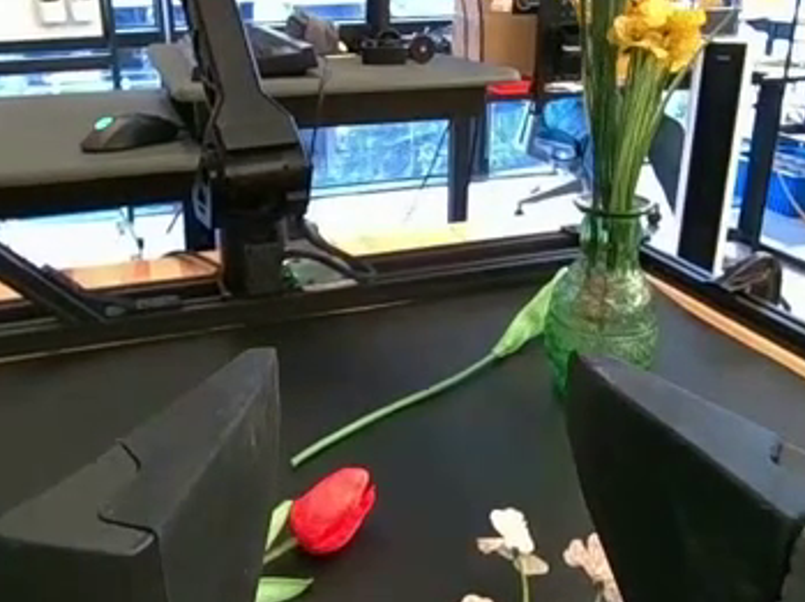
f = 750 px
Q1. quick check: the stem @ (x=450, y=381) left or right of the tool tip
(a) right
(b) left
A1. (a)

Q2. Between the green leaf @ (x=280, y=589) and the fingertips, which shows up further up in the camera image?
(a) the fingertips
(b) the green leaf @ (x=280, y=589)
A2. (a)

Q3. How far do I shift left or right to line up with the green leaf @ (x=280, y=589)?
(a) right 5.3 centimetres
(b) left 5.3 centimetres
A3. (b)

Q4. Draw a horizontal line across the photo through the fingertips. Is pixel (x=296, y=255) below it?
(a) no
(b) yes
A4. (a)

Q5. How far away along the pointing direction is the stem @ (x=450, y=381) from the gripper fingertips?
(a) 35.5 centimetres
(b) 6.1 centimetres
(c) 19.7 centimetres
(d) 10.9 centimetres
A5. (a)

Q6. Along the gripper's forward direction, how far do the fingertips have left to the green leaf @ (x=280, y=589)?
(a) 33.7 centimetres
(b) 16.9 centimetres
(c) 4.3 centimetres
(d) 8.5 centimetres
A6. (b)

